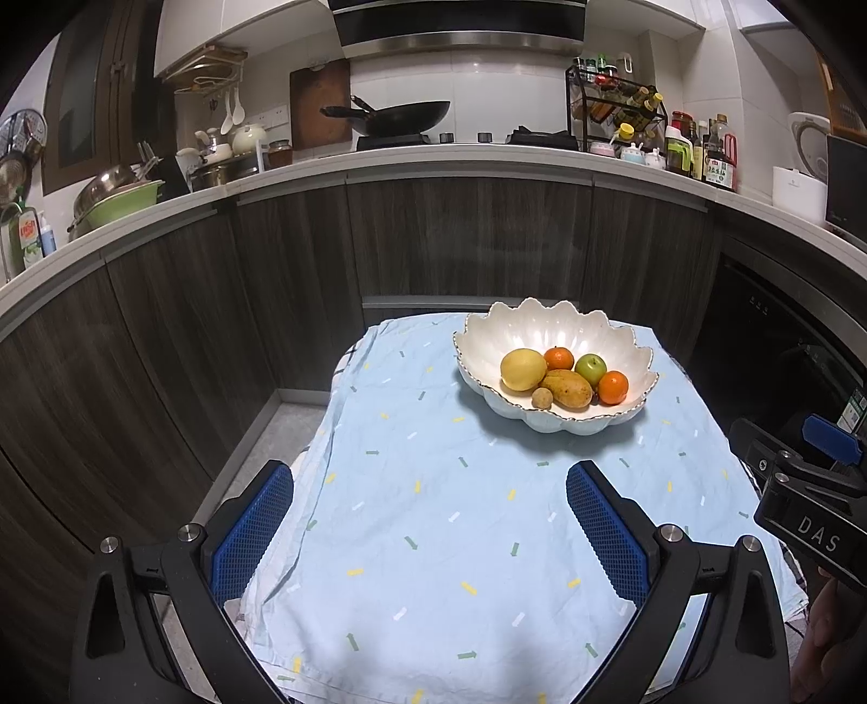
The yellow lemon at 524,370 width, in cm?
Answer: 6.2 centimeters
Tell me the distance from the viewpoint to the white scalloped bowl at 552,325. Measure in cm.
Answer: 52.7 centimeters
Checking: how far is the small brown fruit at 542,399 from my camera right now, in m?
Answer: 0.402 meters
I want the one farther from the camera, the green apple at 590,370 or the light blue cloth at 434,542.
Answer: the green apple
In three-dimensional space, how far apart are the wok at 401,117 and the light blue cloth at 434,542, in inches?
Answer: 39.2 inches
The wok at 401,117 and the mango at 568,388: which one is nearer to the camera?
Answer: the mango
